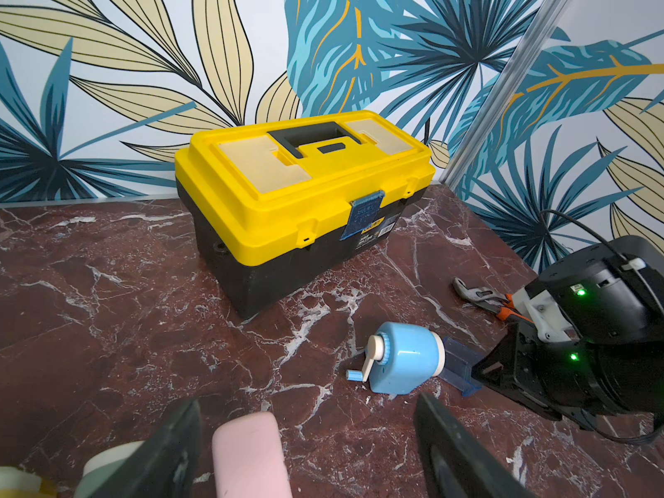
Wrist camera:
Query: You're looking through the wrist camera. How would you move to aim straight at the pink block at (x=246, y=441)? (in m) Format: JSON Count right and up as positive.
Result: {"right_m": -0.050, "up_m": -0.145}
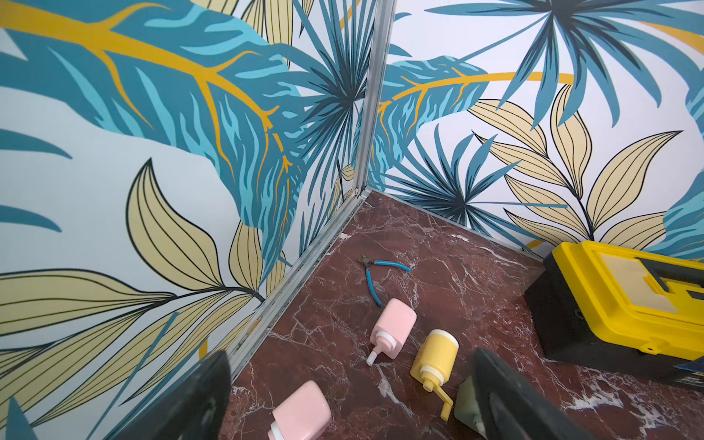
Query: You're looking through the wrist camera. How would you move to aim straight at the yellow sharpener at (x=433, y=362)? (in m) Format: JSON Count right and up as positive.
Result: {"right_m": 0.126, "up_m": -0.267}
